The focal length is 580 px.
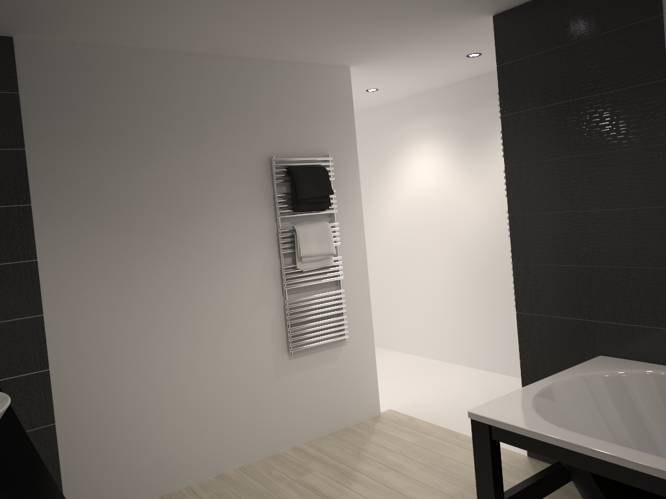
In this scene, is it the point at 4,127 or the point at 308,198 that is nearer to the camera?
the point at 4,127

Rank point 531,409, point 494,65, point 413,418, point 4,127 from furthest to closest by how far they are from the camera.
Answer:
point 494,65 > point 413,418 > point 4,127 > point 531,409

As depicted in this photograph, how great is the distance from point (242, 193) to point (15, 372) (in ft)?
5.11

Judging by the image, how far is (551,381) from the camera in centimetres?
257

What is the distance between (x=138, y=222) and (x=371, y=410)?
2.13m

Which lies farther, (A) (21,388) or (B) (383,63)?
(B) (383,63)

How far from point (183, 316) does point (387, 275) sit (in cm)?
300

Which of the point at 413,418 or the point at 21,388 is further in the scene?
the point at 413,418

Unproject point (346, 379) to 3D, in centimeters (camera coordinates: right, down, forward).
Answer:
(10, 104, 403)

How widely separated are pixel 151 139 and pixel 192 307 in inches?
39.1

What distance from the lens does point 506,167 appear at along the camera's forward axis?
324 centimetres

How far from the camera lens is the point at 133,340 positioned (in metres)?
3.18

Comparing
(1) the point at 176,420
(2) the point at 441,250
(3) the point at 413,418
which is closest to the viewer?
(1) the point at 176,420

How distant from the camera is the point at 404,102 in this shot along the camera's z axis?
5546 mm

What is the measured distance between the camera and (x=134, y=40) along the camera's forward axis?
311cm

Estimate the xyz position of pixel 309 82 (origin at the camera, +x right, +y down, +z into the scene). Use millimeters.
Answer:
(-156, -1002, 3906)

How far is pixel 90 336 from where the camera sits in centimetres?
305

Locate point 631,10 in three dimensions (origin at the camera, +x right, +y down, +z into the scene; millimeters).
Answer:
(1357, -999, 2617)

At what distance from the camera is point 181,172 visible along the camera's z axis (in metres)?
3.36

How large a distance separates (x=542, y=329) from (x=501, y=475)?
109 centimetres

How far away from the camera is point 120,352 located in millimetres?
3137

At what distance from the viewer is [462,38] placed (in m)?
3.64

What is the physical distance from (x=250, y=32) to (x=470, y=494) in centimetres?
271
